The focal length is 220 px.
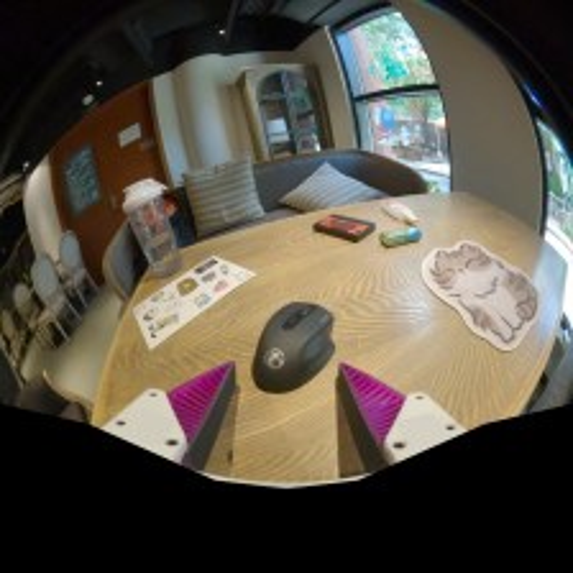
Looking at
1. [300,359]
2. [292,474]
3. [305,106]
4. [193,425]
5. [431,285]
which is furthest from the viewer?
[305,106]

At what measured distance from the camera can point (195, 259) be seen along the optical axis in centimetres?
50.0

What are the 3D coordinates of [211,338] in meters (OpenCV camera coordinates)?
(-0.102, 0.072, 0.285)

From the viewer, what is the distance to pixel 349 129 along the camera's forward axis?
5.820 ft

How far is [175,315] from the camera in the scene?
33.8cm

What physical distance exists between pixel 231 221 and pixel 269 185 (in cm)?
34.1

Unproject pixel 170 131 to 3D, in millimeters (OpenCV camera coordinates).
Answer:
(-1320, -1737, 1798)

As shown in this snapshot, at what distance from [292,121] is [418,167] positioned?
1.335 metres

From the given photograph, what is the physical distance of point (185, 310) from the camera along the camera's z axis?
13.59 inches

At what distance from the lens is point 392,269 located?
33.2cm

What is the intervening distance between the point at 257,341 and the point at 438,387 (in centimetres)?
21.6

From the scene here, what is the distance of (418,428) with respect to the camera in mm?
67

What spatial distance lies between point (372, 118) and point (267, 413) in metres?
2.368

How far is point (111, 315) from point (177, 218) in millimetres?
1713

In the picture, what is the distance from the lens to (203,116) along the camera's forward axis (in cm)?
175.6

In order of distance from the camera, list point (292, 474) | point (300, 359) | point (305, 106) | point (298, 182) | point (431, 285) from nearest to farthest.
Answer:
point (292, 474), point (300, 359), point (431, 285), point (298, 182), point (305, 106)

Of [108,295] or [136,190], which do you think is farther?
[108,295]

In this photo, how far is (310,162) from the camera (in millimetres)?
1332

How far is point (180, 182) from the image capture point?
2203 millimetres

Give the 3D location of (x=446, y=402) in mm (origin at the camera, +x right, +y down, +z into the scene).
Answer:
(153, 112, 148)

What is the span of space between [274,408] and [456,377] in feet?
0.628

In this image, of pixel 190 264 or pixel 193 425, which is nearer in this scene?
pixel 193 425
